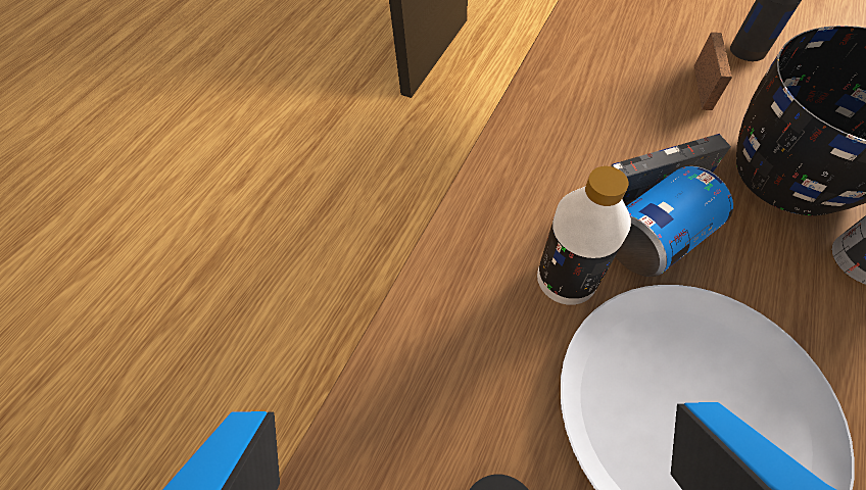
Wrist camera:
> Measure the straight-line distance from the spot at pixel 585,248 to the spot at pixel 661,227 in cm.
about 10 centimeters
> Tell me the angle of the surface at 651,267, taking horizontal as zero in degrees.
about 90°
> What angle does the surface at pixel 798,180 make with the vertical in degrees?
about 9°
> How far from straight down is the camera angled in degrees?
about 32°
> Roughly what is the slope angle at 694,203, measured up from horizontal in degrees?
about 17°
